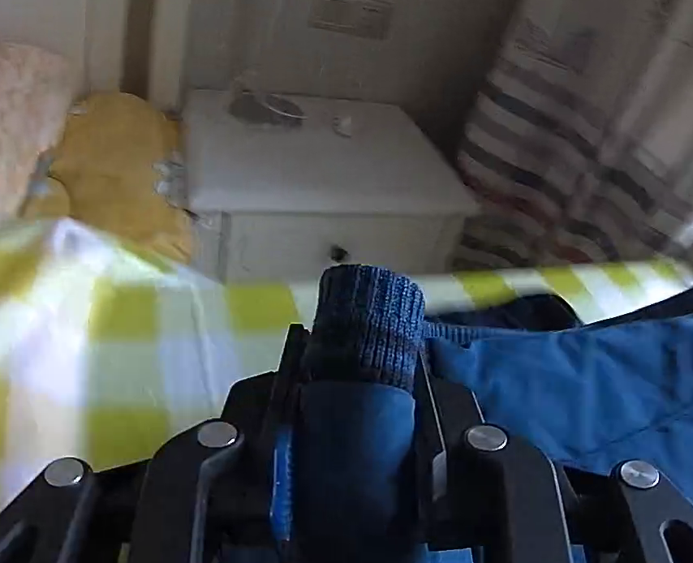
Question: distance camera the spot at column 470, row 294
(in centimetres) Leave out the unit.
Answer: 45.5

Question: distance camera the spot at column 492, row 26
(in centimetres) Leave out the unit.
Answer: 101.5

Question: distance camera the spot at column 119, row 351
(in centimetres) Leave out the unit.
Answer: 32.0

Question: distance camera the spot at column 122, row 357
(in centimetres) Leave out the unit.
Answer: 31.7

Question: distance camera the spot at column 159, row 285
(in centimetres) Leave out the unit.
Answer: 37.2

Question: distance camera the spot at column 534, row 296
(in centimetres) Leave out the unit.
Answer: 45.2

